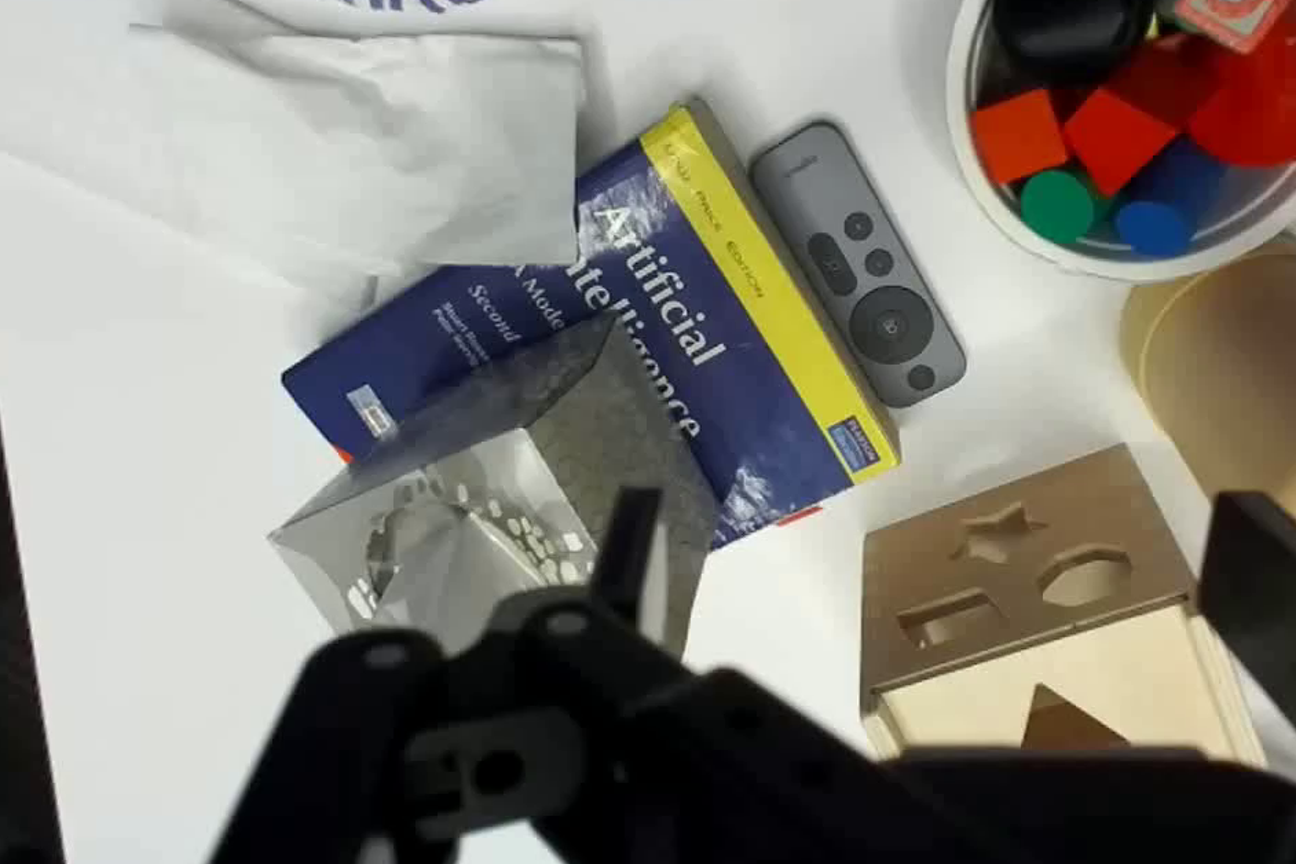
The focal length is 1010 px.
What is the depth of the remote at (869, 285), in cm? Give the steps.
Physical span ≈ 14.0 cm
Endpoints: (785, 138), (933, 396)
Span in the image = √((933 - 785)² + (396 - 138)²) = 297 px
Depth = focal length · physical span / span in the image = 1010 · 14.0 / 297 = 47.6 cm
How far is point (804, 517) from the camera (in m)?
0.531
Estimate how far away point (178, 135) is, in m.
0.462
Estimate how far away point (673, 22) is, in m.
0.439
